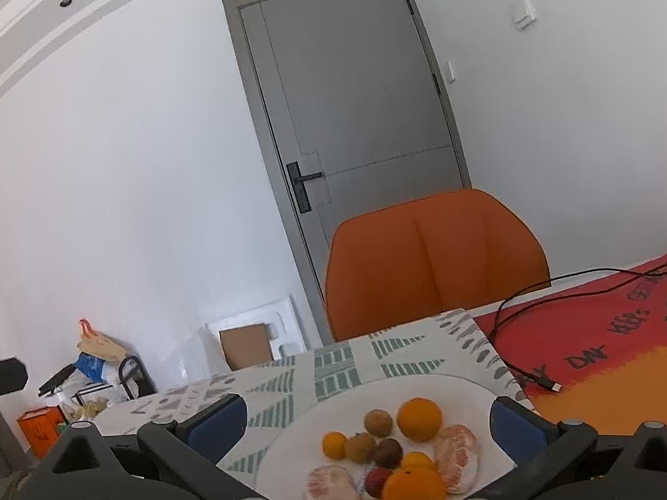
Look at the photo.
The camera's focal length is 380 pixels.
Which way, right or left, is the wrong direction to pan the camera to centre the white plate at (464, 401)?
[1] left
[2] right
-> 1
If you covered the half of the photo that does show the part of the white plate at (464, 401), which half would stay visible, right or left?
[1] right
[2] left
-> 2
